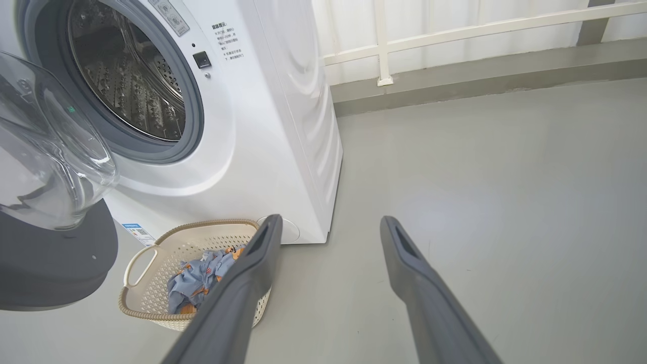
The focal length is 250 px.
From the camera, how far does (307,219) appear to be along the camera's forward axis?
55.4cm

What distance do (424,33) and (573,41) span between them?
0.65 m

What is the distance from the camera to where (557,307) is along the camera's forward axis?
409 mm

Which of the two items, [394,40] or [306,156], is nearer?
[306,156]

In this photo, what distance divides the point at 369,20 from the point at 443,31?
12.31 inches

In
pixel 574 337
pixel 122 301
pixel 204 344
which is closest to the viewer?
pixel 204 344

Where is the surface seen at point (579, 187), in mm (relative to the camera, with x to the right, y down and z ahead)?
(608, 16, 576)

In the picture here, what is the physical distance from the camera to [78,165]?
341mm

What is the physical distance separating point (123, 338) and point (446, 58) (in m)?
1.54

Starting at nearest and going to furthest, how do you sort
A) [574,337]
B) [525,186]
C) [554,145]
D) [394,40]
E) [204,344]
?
[204,344], [574,337], [525,186], [554,145], [394,40]

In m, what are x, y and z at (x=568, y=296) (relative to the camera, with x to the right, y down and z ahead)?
(0.425, 0.200, 0.417)

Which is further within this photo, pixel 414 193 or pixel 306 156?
pixel 414 193

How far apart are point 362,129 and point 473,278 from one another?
0.71 metres

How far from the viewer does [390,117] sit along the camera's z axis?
1.07m

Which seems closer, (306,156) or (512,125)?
(306,156)

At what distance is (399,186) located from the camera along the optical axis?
73.4cm

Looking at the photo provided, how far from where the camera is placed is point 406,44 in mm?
1073

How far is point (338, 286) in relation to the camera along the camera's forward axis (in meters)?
0.54

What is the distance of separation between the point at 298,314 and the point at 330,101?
1.896 feet

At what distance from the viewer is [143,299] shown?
0.52 meters

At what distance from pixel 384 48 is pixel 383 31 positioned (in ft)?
0.22

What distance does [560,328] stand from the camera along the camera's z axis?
38.6 centimetres

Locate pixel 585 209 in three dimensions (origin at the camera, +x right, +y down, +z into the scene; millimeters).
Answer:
(573, 63, 528)
